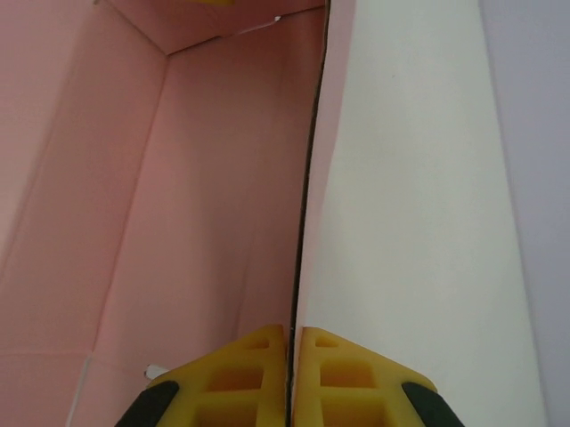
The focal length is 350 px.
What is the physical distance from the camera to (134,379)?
0.566 ft

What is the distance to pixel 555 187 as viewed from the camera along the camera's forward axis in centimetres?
43.7

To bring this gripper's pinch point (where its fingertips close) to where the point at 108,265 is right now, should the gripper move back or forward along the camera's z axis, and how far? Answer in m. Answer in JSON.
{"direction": "forward", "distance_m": 0.085}

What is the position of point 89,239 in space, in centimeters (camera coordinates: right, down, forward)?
(-9.7, 1.3, 17.0)

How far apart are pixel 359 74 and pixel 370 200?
11.2 centimetres

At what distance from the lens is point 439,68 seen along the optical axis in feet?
1.263

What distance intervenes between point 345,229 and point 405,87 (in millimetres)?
167

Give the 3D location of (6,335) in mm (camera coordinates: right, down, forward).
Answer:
(-118, 52, 145)

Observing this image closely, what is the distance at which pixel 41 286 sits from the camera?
15.4 cm

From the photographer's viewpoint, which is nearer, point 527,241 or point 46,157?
point 46,157

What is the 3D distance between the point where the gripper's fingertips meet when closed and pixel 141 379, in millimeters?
118

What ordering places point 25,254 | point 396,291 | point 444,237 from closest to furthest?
point 25,254
point 396,291
point 444,237

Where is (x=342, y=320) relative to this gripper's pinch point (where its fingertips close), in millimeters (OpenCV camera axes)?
(44, 52, 188)

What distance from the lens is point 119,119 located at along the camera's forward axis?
0.597 ft

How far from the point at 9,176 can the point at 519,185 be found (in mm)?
541

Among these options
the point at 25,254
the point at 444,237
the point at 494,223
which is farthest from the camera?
the point at 494,223

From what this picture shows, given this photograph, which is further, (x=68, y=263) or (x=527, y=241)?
(x=527, y=241)

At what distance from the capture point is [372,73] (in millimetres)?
316

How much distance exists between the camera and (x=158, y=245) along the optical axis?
18.2 centimetres

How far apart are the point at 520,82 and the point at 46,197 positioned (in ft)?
1.696

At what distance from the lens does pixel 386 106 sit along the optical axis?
325mm

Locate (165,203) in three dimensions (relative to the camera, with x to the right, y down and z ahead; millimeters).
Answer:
(-65, -5, 185)

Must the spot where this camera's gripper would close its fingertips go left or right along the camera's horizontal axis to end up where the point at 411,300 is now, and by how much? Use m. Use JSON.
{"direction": "right", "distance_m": 0.120}

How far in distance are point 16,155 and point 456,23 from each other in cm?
46.0

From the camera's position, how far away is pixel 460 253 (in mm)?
397

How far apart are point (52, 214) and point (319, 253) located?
0.176 meters

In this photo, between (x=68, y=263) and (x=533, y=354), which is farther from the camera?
(x=533, y=354)
